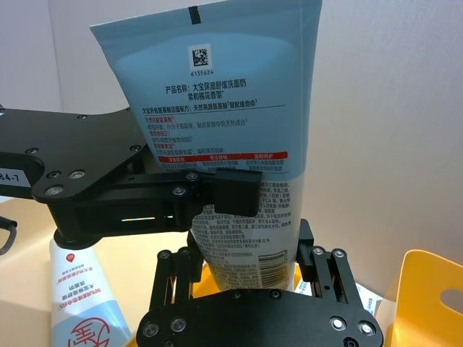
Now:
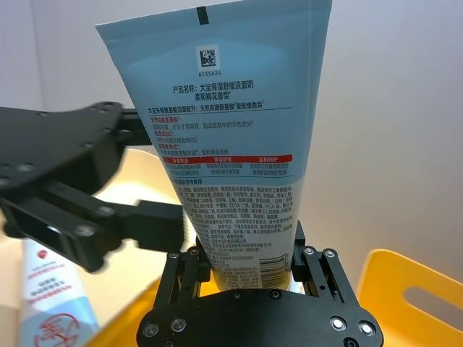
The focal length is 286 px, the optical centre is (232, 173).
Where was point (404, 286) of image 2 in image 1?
[442, 288]
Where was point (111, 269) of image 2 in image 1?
[137, 271]
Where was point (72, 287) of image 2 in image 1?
[101, 290]
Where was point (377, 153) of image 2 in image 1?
[411, 149]
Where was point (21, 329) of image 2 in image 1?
[54, 332]
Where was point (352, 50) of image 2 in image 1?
[384, 42]
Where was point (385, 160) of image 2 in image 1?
[419, 157]
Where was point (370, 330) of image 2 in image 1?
on the gripper
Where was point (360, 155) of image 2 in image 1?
[392, 152]
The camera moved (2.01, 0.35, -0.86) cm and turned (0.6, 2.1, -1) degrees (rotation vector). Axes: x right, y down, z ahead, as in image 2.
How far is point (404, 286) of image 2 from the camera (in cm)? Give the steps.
Match in image 1: (442, 288)
Lens distortion: small
With the camera's turn undone = (442, 288) rotated by (-0.6, -2.1, 1) degrees = (425, 292)
Disparity in x = 425 - 404 = 21 px
Pixels from centre = 425 - 232 = 193 px
Depth = (focal length × move right - pixels from centre × move ahead) / disparity = (286 × 2.01 - 193 × (-0.86)) / 21 = (574.86 - (-165.98)) / 21 = 740.84 / 21 = 35.3 cm
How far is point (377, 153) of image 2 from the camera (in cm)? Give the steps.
Match in image 1: (411, 149)
Lens distortion: small
With the camera's turn undone = (411, 149) rotated by (-0.6, -2.1, 1) degrees = (397, 155)
Disparity in x = 397 - 377 = 20 px
Pixels from centre = 397 - 232 = 165 px
Depth = (focal length × move right - pixels from centre × move ahead) / disparity = (286 × 2.01 - 165 × (-0.86)) / 20 = (574.86 - (-141.9)) / 20 = 716.76 / 20 = 35.8 cm
